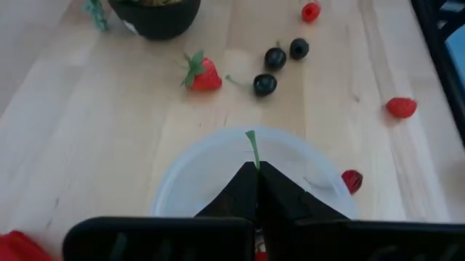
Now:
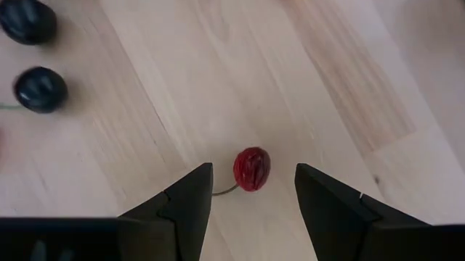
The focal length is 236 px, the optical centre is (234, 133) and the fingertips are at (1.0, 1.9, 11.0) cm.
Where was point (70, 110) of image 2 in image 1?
[265, 103]
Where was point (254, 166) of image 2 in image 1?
[355, 180]
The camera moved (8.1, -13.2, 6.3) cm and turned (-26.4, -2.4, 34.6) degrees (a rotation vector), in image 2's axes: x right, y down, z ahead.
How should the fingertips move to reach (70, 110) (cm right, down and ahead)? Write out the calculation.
In image 1: (265, 103)
Lens distortion: small
With the camera's turn undone = (265, 103) rotated by (26.4, 2.4, -34.6) degrees = (218, -37)
Shift in x = 218 − 70 = 148 px
Pixels from centre = 218 − 234 = -16 px
Depth = (focal length × move right − pixels from centre × move ahead) ÷ shift = (236 × 8.1 − (-16) × 6.3) ÷ 148 = (1911.6 − (-100.8)) ÷ 148 = 2012.4 ÷ 148 = 13.6 cm
Right of the camera ≈ -9.6 cm
Down from the camera ≈ -1.3 cm
Offset = (right, down, depth) − fingertips = (-9.6, -1.3, 13.6) − (1.0, 1.9, 11.0) = (-10.6, -3.2, 2.6) cm
Between the fingers? no
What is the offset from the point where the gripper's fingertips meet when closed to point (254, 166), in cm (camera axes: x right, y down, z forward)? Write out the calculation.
In image 1: (355, 180)
Lens distortion: small
With the camera's turn undone = (355, 180) rotated by (26.4, 2.4, -34.6) degrees = (350, -16)
Shift in y = -16 − 166 = -182 px
Pixels from centre = -16 − 133 = -149 px
Depth = (focal length × move down − pixels from centre × move ahead) ÷ shift = (236 × (-13.2) − (-149) × 6.3) ÷ (-182) = (-3115.2 − (-938.7)) ÷ (-182) = -2176.5 ÷ (-182) = 12.0 cm
Right of the camera = (x − centre x) × depth ÷ focal length = (254 − 234) × 12.0 ÷ 236 = 1.0 cm
Down from the camera = (y − centre y) × depth ÷ focal length = (166 − 133) × 12.0 ÷ 236 = 1.7 cm
Offset = (right, down, depth) − fingertips = (1.0, 1.7, 12.0) − (1.0, 1.9, 11.0) = (0.0, -0.2, 1.0) cm
Between the fingers? maybe
